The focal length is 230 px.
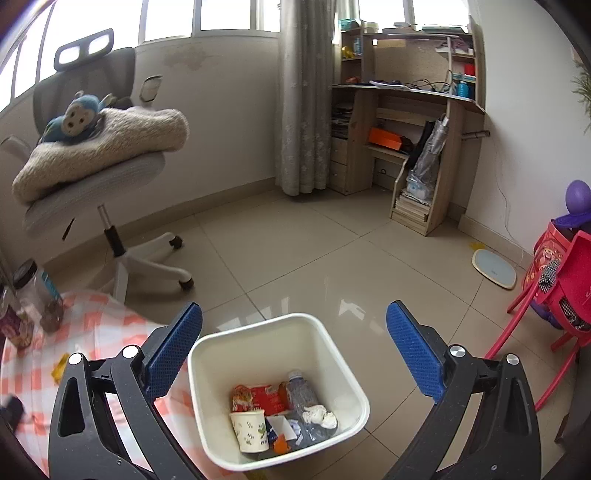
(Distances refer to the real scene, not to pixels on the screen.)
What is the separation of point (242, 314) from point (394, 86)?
1.150 meters

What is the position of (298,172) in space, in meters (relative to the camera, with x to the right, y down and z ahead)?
(0.015, -0.399, 1.272)

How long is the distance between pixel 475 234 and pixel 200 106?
5.562 ft

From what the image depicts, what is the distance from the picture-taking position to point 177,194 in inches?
46.42

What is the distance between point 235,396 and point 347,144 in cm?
133.4

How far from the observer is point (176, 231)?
3.677 feet

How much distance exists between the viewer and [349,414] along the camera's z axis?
0.941 feet

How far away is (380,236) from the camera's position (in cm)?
104.8

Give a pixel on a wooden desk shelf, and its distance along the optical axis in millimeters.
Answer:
[417, 122], 1056 millimeters

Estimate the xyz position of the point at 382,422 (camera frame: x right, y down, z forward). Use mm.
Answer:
(212, 442, 393)

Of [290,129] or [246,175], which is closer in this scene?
[290,129]

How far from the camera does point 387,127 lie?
4.265ft

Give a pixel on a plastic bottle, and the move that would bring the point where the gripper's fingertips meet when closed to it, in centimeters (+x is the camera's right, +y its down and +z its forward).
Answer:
(301, 393), offset (1.2, 29.9, 29.2)

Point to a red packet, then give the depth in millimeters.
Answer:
[259,399], 420 millimeters

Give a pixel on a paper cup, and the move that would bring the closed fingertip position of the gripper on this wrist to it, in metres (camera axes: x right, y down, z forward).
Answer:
(251, 430), offset (-0.075, 0.281, 0.150)

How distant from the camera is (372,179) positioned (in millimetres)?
1617

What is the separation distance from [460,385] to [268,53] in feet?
5.199

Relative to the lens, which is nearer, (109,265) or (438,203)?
(109,265)

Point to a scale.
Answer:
(495, 271)

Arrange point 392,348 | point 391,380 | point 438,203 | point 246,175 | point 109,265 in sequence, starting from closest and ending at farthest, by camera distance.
point 391,380, point 392,348, point 109,265, point 438,203, point 246,175

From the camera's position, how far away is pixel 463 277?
2.522 feet

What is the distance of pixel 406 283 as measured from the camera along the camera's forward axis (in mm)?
783

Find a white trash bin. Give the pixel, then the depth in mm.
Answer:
(344, 373), 279 mm
